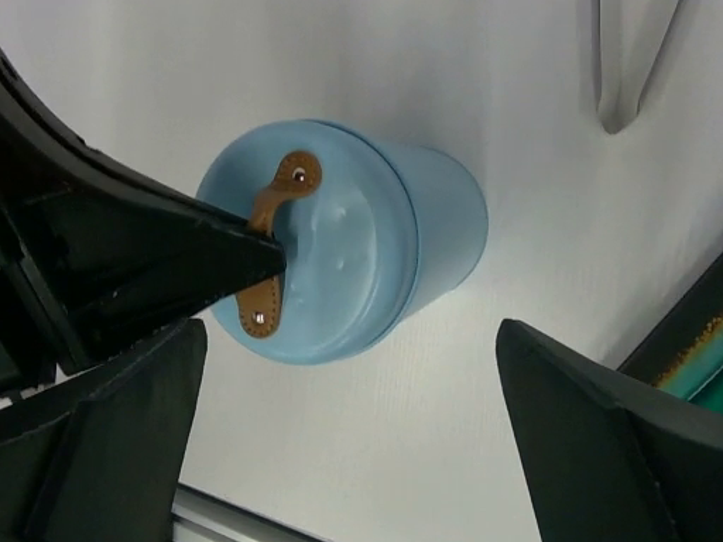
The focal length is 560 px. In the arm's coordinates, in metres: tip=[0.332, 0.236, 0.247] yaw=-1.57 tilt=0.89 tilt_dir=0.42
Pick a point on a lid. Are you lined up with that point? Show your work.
Lid: pixel (348, 235)
Spot straight below the gripper: (513, 261)
Offset right in the image ≈ -0.036 m
Offset up in the image ≈ 0.022 m
Image right, in the arm's axes = (cos(yaw), sin(yaw)) = (cos(-1.57), sin(-1.57)) = (0.001, -1.000)
Image up, in the arm's axes = (-sin(yaw), cos(yaw)) = (1.000, 0.001)
Move = offset right × image right + offset up × image up = -0.036 × (0.001, -1.000) + 0.022 × (1.000, 0.001) = (0.022, 0.036) m
Goal = tip + move = (0.332, 0.236) + (0.022, 0.036) = (0.354, 0.272) m
Distance to move = √(0.022² + 0.036²) = 0.042 m
Lined up (within 0.02 m)? 0.042 ≥ 0.02, so no
